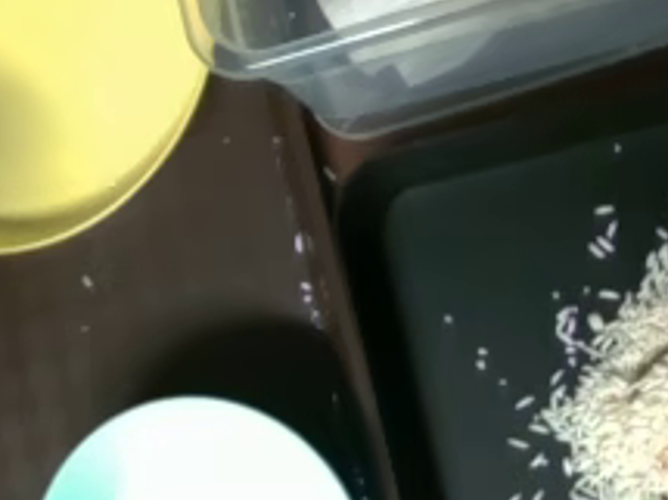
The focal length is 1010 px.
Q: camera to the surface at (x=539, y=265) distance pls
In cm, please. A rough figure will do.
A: The surface at (x=539, y=265) sits about 37 cm away.
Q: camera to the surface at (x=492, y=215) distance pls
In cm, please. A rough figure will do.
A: The surface at (x=492, y=215) sits about 37 cm away.
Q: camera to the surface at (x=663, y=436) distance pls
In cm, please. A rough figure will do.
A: The surface at (x=663, y=436) sits about 36 cm away.
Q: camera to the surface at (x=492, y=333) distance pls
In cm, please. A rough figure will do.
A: The surface at (x=492, y=333) sits about 37 cm away.
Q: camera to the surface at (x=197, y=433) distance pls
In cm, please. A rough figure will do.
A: The surface at (x=197, y=433) sits about 37 cm away.
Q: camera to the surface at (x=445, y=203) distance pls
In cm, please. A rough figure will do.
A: The surface at (x=445, y=203) sits about 38 cm away.
